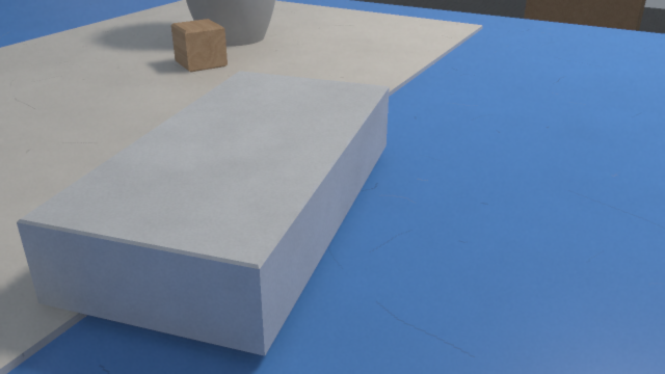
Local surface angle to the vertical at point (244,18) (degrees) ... 17
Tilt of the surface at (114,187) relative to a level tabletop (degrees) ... 0
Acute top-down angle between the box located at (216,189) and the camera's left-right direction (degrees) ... 73
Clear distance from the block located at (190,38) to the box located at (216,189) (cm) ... 10.9
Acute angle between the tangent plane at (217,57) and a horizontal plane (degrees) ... 90
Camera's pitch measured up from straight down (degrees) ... 62
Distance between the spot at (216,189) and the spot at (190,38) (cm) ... 23.6
